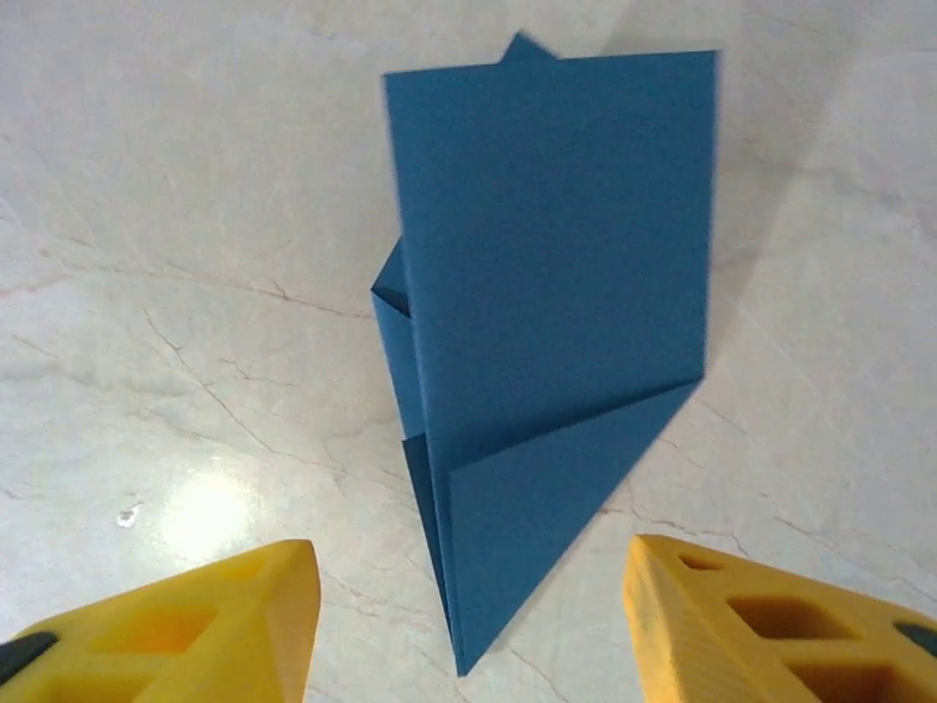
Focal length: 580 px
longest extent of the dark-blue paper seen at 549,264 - 165 mm
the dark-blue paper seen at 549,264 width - 104 mm
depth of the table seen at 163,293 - 182 mm
